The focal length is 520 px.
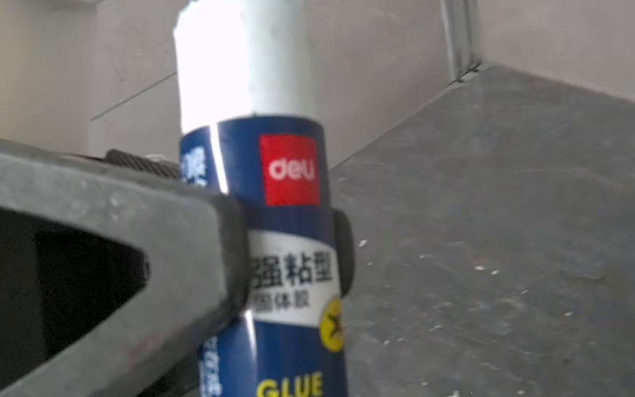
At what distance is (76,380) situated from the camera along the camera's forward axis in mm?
80

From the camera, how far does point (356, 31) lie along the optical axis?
2.440ft

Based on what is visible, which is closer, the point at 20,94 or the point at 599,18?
the point at 20,94

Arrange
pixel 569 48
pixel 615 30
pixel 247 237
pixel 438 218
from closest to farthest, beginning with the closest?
pixel 247 237, pixel 438 218, pixel 615 30, pixel 569 48

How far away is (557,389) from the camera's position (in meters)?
0.375

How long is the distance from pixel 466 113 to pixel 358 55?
0.173m

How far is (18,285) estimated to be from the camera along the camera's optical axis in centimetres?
10.2

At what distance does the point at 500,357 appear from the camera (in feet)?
1.343

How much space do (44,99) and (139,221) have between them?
8.8 centimetres

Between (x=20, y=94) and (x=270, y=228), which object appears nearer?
(x=270, y=228)

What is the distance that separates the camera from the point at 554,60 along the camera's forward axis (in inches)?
27.70

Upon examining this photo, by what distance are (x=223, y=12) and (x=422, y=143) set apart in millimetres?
609

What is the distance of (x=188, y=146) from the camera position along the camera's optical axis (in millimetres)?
84

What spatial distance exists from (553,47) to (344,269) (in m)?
0.695

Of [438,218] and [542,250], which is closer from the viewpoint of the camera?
[542,250]

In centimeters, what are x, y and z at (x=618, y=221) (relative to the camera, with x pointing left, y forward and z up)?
(-26.8, 47.7, -2.2)

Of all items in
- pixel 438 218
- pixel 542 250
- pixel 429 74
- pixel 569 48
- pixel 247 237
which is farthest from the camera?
pixel 429 74

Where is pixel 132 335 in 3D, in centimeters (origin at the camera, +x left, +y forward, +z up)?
(2.8, 7.6, -2.0)

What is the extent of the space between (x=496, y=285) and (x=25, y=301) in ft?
1.396

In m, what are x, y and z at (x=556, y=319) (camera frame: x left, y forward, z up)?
(-0.191, 0.420, -0.093)

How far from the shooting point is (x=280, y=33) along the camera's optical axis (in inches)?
3.27

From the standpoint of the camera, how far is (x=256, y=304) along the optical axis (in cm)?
7.6
